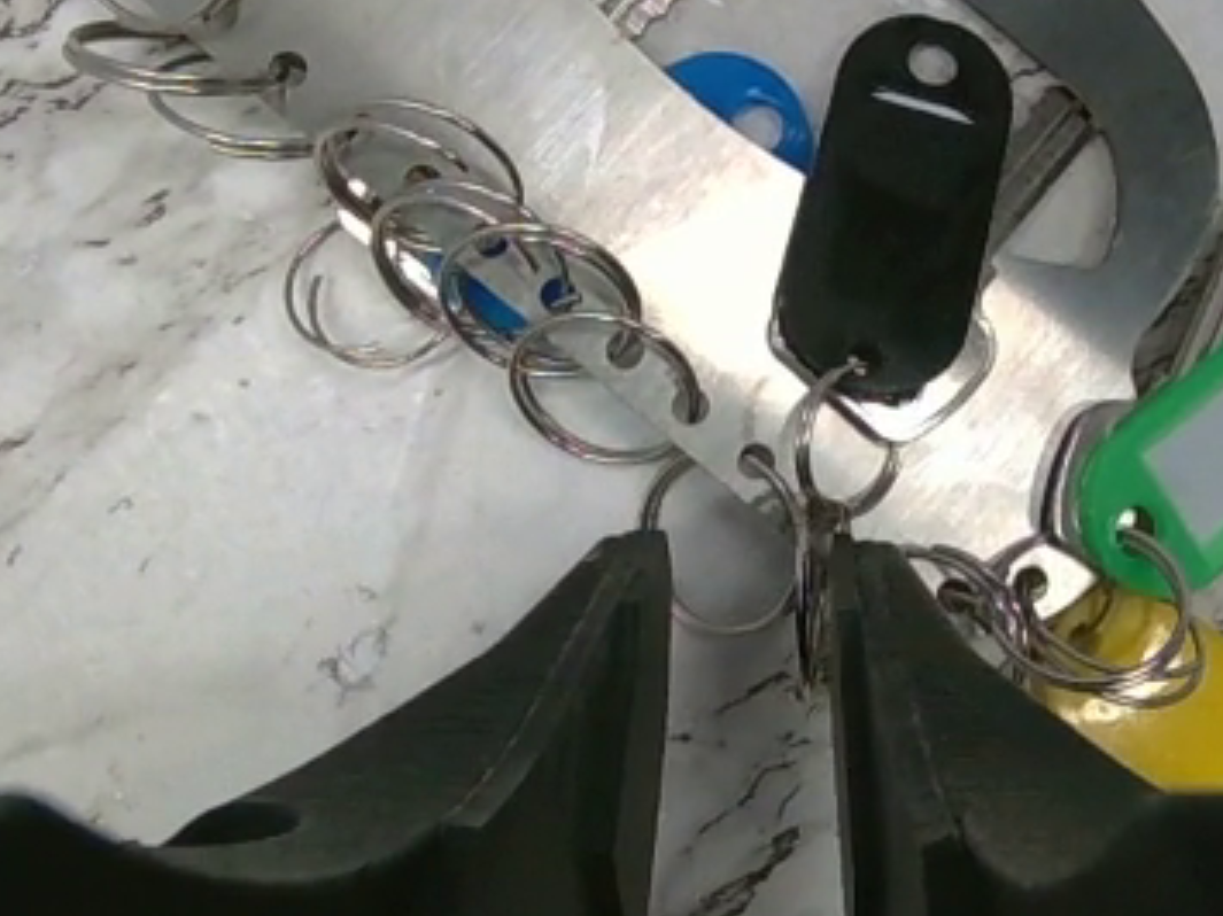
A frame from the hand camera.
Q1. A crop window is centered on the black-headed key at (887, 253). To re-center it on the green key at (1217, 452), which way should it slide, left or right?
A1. right

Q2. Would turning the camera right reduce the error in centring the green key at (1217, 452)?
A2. yes

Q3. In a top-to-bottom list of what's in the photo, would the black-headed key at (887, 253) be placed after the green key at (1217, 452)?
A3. no

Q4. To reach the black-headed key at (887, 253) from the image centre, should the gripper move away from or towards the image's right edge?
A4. towards

